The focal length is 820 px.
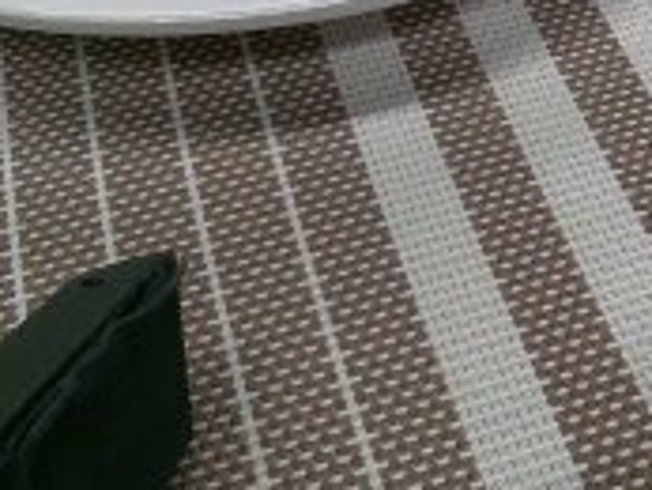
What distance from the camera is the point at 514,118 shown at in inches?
4.80

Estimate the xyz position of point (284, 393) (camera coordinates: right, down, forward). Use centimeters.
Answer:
(-0.5, 1.9, 10.5)

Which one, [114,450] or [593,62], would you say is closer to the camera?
[114,450]

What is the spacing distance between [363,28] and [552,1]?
32mm

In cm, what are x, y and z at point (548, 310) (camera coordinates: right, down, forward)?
(3.0, 0.9, 10.6)

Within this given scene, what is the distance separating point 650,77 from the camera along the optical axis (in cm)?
12.3

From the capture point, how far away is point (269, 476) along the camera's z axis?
3.93 inches

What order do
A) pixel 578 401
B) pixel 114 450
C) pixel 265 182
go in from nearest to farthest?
pixel 114 450 < pixel 578 401 < pixel 265 182

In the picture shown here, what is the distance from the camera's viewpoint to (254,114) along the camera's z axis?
0.13 meters

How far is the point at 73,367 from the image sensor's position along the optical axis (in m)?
0.07

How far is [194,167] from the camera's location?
4.88 inches

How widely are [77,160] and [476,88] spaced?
61mm

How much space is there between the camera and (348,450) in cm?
10.0

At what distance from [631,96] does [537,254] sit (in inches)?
1.28

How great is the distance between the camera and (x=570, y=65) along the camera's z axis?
0.13 meters

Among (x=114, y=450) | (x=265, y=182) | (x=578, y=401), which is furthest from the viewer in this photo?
(x=265, y=182)

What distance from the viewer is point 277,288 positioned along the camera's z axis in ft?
0.37

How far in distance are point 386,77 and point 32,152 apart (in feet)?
0.18

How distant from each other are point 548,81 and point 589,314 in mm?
40

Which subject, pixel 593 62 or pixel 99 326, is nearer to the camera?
pixel 99 326

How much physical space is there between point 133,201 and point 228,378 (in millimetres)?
32

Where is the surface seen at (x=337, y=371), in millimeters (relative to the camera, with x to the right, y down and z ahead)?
(2, 16, 105)

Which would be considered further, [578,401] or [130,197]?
[130,197]
